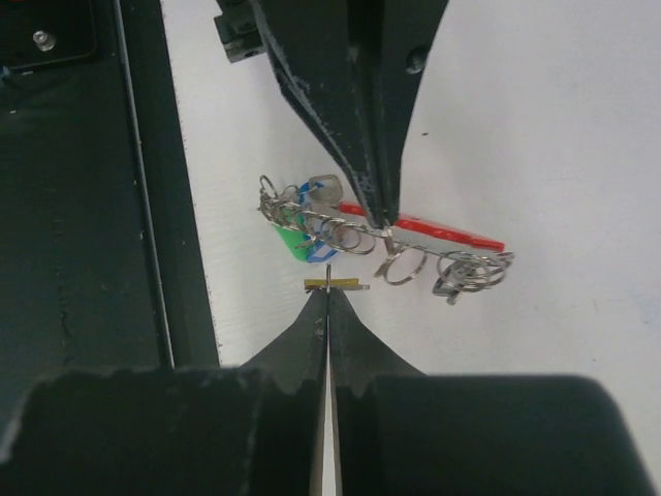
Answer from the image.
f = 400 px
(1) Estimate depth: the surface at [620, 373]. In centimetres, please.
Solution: About 27.7 cm.
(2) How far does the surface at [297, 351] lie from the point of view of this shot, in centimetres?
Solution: About 8.9 cm.
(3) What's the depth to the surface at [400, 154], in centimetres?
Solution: About 15.5 cm.
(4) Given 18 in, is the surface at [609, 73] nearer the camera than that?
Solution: Yes.
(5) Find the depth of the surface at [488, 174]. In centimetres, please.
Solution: About 29.7 cm.
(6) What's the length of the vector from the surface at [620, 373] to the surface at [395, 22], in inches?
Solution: About 11.4 in.
